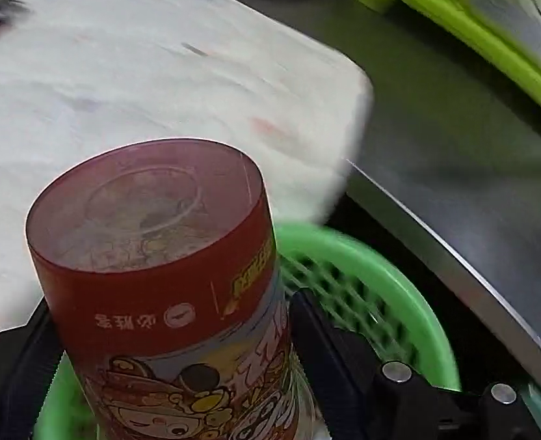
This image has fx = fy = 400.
1. does the surface at x=19, y=149 sit closer to the lens than the surface at x=424, y=127 does
yes
2. Which of the surface at x=273, y=298 and the surface at x=111, y=298 is at the front, depth-wise?
the surface at x=111, y=298
3. depth from camera for the surface at x=42, y=102
In millimetres, please.
243 mm
4. Tell me the distance between the surface at x=347, y=53 and the surface at x=19, y=149. In millimetres, please.
296 mm
5. Farther one, the surface at x=347, y=53 or the surface at x=90, y=239?
the surface at x=347, y=53
